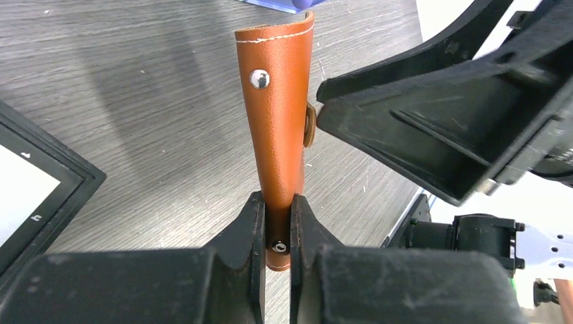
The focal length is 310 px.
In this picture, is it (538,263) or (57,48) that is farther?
(538,263)

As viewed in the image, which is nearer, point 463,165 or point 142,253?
point 142,253

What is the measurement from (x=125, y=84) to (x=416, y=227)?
1.516 feet

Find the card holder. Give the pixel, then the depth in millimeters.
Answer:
(278,113), 108 millimeters

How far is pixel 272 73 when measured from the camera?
102mm

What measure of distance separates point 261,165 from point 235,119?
0.14 metres

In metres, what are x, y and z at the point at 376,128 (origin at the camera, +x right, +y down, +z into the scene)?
(0.043, -0.016, 0.145)

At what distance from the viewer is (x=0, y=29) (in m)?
0.14

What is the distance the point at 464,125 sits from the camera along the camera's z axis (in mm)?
138

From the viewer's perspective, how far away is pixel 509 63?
11.8 centimetres

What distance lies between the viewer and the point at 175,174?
0.689 ft

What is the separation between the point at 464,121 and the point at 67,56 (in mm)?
207

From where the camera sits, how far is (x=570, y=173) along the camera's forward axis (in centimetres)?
16.1

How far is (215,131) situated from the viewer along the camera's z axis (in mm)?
237

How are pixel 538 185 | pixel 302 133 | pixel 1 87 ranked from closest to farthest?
pixel 302 133 → pixel 1 87 → pixel 538 185

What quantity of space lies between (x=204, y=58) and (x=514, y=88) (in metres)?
0.20

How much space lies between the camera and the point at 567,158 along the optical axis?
15.1cm

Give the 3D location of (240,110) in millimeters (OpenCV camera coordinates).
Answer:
(-39, -44, 256)
